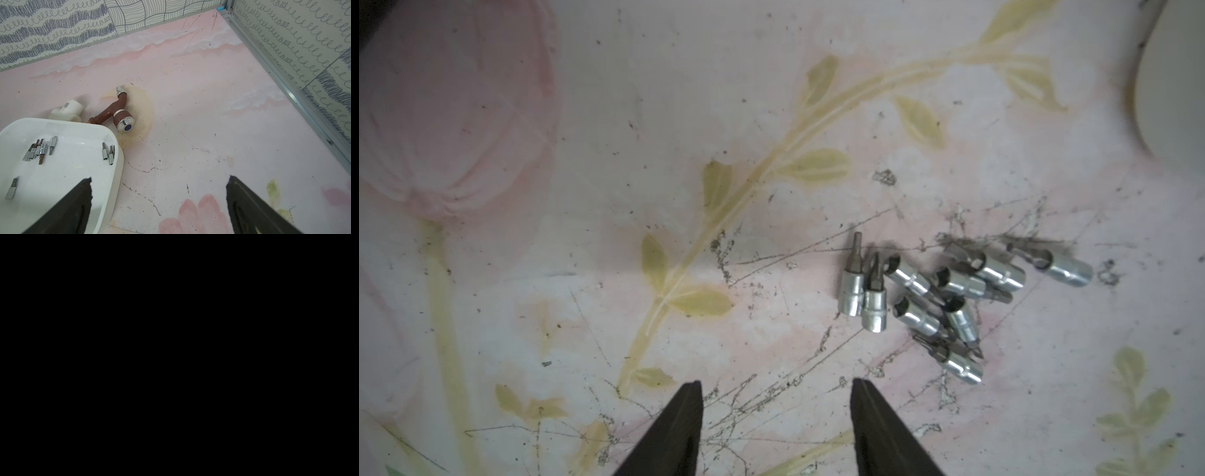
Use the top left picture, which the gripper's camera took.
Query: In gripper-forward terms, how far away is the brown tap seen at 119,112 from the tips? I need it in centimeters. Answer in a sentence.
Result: Ignoring sideways offset, the brown tap seen at 119,112 is ahead of the fingertips along the gripper's pointing direction by 18.8cm.
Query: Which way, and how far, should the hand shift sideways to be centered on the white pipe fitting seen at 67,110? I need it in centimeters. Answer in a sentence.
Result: The TCP must translate sideways to align with the white pipe fitting seen at 67,110, by 19.4cm left.
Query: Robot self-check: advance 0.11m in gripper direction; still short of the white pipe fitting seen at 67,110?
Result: Yes
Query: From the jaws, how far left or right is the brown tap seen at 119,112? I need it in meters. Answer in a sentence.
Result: With respect to the gripper tips, the lateral displacement of the brown tap seen at 119,112 is 0.079m left.
